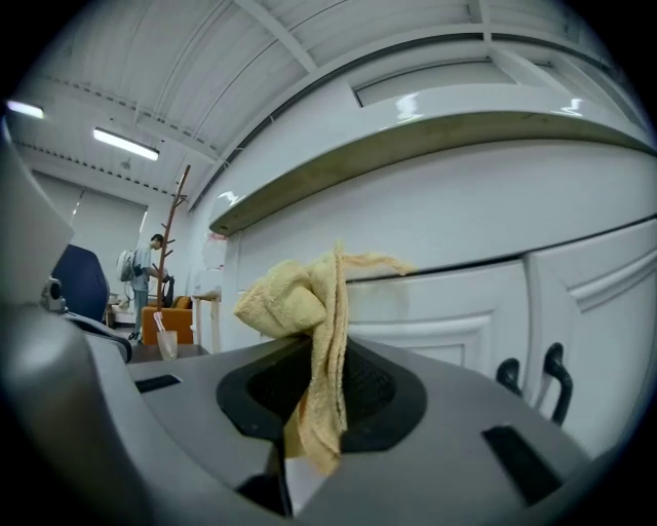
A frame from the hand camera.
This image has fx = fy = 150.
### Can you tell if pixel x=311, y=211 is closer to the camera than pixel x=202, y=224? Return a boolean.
True

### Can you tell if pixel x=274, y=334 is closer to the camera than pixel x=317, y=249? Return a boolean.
True

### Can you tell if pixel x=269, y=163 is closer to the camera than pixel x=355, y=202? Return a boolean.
False

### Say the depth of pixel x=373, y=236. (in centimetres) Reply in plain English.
Maybe 11.5 cm.

